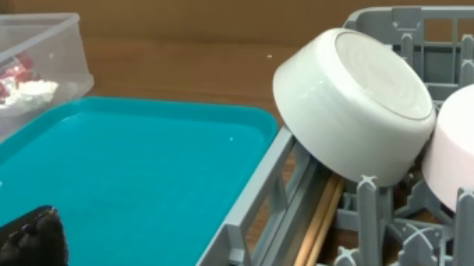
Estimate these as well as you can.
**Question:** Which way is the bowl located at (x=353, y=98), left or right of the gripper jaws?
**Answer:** right

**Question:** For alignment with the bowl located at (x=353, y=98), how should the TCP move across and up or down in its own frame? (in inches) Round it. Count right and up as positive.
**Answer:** (2, -2)

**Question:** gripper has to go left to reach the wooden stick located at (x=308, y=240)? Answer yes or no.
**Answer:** no

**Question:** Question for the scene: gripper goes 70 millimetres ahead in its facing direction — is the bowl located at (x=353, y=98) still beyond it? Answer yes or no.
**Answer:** yes

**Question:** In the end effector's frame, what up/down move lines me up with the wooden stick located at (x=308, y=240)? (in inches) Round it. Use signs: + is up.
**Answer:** -6

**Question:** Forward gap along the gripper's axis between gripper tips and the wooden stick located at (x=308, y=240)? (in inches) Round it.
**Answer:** 6

